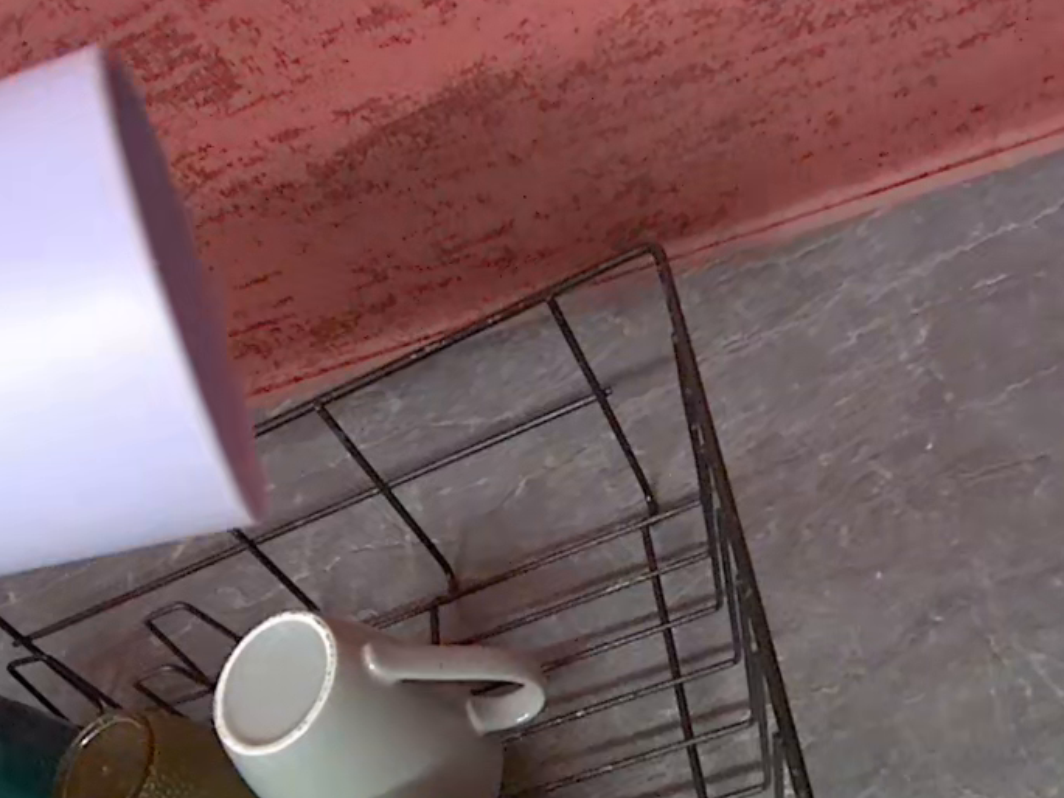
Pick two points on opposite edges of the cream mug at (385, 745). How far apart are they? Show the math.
True size ≈ 11.6 cm
Endpoints: (212, 710), (500, 768)
Apparent size = sqrt((500 - 212)^2 + (768 - 710)^2) = 294 px
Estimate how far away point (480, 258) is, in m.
0.607
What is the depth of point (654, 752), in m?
0.433
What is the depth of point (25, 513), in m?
0.180
